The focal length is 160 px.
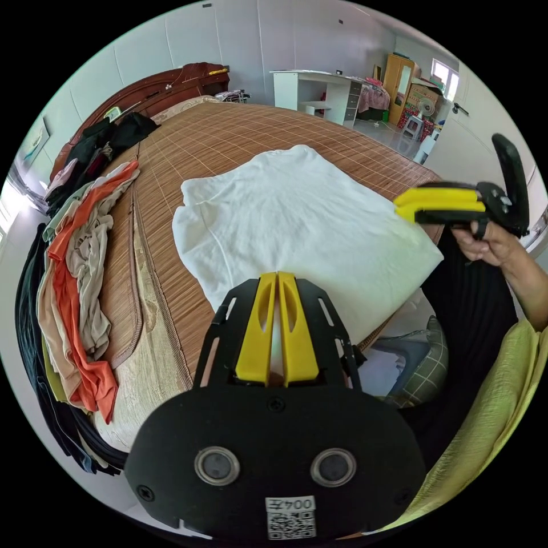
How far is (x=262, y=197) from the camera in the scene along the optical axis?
283 millimetres

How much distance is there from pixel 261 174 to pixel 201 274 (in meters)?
0.26

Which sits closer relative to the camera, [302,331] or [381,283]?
[302,331]

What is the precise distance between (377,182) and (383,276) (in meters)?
0.30

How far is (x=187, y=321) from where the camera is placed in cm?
21.3

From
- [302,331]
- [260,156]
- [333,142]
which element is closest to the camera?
[302,331]

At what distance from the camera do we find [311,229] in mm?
234

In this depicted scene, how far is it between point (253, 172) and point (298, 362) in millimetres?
379

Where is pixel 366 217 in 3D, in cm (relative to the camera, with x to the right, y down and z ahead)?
(15.2, -10.3, 23.4)

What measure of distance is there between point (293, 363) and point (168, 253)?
321 mm

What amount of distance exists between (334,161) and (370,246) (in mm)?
334

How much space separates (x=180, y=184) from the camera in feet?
1.21

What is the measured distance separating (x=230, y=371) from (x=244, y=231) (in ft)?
0.72

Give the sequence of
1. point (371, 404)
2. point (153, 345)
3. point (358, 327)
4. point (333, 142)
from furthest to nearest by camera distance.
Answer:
point (333, 142) > point (153, 345) > point (358, 327) > point (371, 404)

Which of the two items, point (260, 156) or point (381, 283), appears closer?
point (381, 283)

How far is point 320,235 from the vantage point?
0.23 metres

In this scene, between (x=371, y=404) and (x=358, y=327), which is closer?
(x=371, y=404)

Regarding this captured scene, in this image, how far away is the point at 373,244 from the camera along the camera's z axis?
0.666ft

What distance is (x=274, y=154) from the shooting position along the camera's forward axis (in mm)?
332

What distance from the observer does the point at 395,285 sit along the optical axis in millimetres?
169

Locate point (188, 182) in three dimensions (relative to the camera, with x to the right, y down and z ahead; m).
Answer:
(-0.199, -0.221, 0.298)

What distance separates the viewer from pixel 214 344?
2.80 inches

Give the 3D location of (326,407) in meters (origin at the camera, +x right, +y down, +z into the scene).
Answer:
(0.017, 0.044, 0.044)
